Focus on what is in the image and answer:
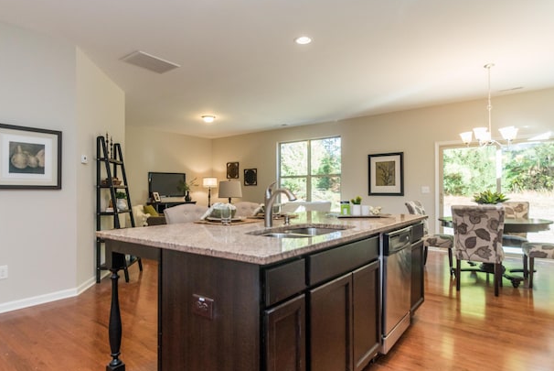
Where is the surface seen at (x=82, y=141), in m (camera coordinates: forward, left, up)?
(3.52, 2.09, 0.47)

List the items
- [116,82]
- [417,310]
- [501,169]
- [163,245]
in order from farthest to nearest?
[501,169] → [116,82] → [417,310] → [163,245]

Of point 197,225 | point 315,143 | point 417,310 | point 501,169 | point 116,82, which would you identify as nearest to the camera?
point 197,225

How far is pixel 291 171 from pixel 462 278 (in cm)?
448

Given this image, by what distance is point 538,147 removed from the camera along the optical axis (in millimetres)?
4944

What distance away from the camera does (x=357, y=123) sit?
6.65m

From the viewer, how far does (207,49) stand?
3.39 meters

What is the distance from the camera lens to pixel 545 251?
354 centimetres

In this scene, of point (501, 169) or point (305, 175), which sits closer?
point (501, 169)

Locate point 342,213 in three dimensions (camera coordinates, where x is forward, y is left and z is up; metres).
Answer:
(2.84, -0.56, -0.24)

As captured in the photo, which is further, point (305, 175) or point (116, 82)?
point (305, 175)

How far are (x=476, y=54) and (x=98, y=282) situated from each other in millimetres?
4886

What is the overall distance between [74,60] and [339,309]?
3.46 metres

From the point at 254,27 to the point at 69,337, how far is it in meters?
2.89

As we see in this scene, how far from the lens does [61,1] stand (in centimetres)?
252

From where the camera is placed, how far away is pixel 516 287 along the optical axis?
144 inches

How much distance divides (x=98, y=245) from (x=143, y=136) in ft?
14.3

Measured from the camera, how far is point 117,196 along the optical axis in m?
4.18

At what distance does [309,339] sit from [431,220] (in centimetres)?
504

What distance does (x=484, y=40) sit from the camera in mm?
3250

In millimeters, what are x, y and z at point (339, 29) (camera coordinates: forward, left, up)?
(3007, -562, 1398)

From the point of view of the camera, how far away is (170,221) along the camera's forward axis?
8.08ft

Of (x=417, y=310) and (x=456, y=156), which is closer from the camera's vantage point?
(x=417, y=310)
